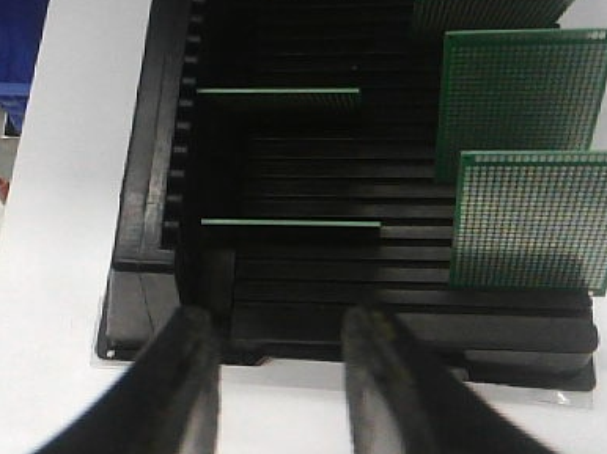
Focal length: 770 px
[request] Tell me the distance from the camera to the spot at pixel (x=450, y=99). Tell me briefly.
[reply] About 29.8cm.
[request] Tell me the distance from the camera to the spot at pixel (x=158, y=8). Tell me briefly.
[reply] About 28.5cm.
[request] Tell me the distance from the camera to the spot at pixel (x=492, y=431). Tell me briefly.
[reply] About 8.3cm.
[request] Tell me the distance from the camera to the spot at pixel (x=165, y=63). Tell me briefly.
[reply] About 27.5cm.
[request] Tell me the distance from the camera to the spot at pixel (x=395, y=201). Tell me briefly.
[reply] About 33.2cm.
